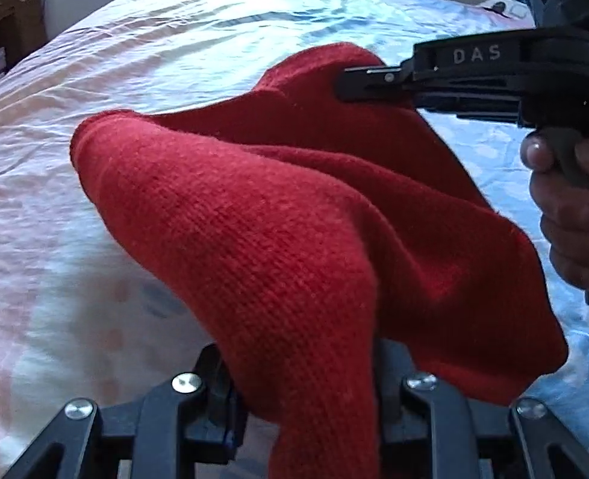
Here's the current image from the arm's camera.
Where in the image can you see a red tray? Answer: The camera can't see the red tray from here.
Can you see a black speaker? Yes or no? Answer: No
How far does the surface at (353, 384) lie from the point of view of this shot, in inches? Roughly is fine. Answer: About 3 inches
In this picture, how far from the camera is the surface at (341, 376), in inches? Roughly is fine. Answer: About 3 inches
Of the two, the red knitted garment @ (315, 230) and the surface at (480, 427), which is closest to the camera? Answer: The surface at (480, 427)
